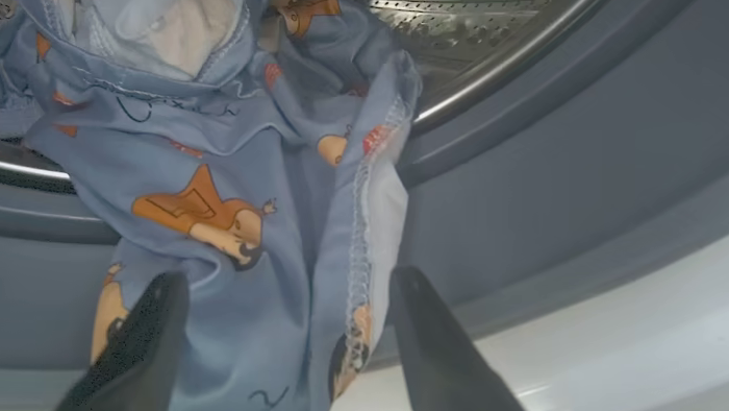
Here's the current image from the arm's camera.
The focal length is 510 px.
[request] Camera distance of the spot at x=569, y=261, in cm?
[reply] Somewhere near 13.9 centimetres.
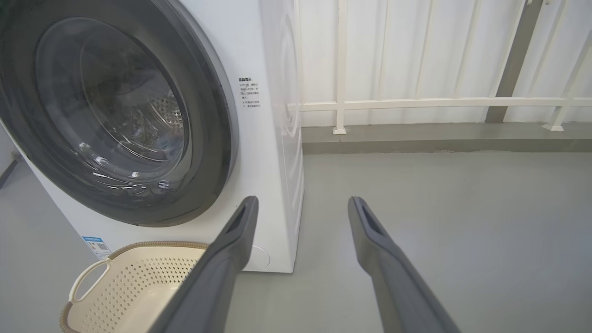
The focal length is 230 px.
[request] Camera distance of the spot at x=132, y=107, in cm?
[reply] Somewhere near 40.3 centimetres.
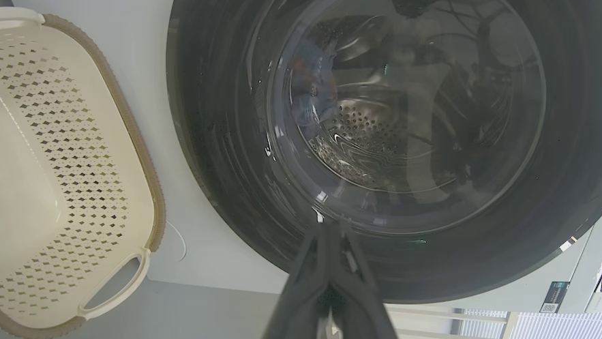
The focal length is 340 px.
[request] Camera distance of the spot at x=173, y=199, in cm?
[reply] Somewhere near 46.8 centimetres.
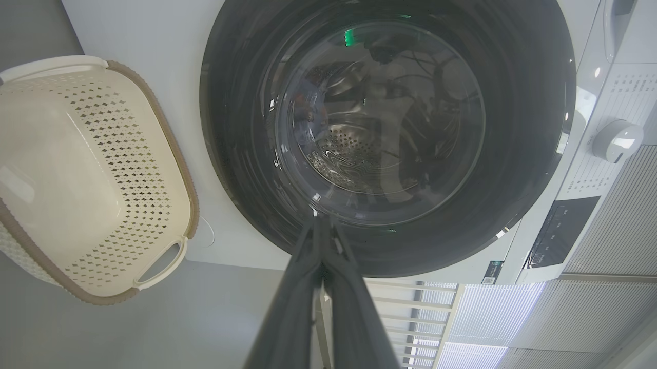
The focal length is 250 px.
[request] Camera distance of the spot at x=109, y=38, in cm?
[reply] Somewhere near 32.4 centimetres.
